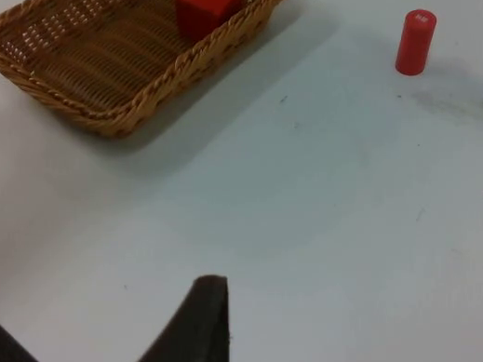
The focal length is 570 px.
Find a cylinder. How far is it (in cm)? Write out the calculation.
Location: (415, 43)
Edge pixels: (407, 74), (423, 10)
Apparent span = √((423 − 407)² + (74 − 10)²) = 66 px
Physical span ≈ 6.5 cm
Distance = focal length × physical span ÷ apparent span = 570 × 6.5 ÷ 66 = 56.1 cm
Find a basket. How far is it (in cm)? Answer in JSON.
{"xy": [58, 14], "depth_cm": 58.3}
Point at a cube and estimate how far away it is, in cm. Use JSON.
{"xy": [207, 2], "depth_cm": 55.7}
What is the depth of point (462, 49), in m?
0.601
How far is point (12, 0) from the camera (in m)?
0.680
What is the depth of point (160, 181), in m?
0.497
